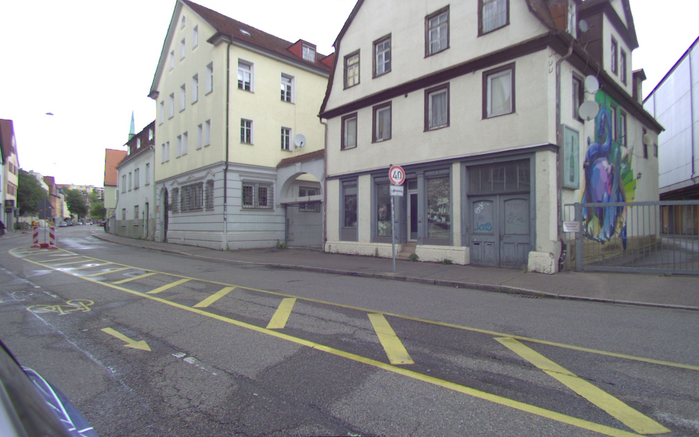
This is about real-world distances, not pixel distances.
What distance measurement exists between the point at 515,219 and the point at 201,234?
54.6ft

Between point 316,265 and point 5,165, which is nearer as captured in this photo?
point 316,265

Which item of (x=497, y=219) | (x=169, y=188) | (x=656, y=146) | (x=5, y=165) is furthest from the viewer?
(x=5, y=165)

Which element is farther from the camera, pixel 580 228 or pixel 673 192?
pixel 673 192

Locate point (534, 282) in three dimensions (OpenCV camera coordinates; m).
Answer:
(4.78, 1.57, 9.09)

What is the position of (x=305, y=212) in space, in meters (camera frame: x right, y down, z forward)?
(-2.35, -0.30, 22.46)

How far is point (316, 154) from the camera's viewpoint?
1869 cm

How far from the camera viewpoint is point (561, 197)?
1077cm

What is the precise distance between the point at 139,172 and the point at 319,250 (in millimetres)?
21374

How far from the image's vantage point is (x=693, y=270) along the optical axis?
375 inches

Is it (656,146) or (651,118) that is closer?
(651,118)

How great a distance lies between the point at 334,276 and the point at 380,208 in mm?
5295

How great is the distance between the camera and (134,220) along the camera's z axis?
108ft

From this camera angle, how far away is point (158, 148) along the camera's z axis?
2700 centimetres

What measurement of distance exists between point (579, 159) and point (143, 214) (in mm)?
30546

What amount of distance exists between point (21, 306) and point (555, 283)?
1124 cm

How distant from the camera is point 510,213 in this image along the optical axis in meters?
11.6

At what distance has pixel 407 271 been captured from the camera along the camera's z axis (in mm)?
11031

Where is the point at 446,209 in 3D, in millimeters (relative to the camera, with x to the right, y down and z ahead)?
(3737, -262, 13228)

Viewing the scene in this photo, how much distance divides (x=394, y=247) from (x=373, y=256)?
1153 millimetres

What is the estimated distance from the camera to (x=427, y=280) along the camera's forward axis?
386 inches

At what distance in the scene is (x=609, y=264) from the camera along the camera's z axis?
40.5ft

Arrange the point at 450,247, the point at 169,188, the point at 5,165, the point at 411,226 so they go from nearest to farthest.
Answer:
the point at 450,247 → the point at 411,226 → the point at 169,188 → the point at 5,165
